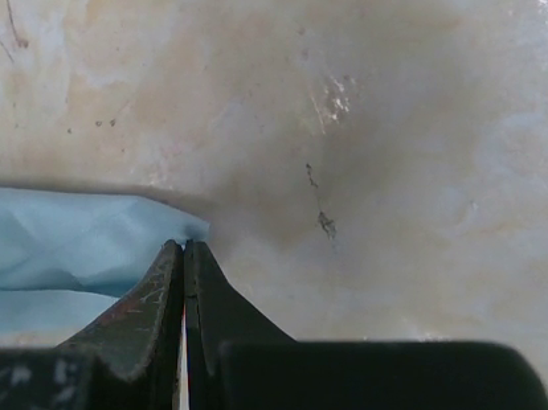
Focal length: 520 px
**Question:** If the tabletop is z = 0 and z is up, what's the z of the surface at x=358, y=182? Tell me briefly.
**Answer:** Measured up from the tabletop, the surface at x=358, y=182 is at 0.0 inches.

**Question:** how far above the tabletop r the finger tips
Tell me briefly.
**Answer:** The tool tip's height over the tabletop is 0.7 inches.

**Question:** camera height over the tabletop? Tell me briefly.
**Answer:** The lens's height over the tabletop is 5.6 inches.

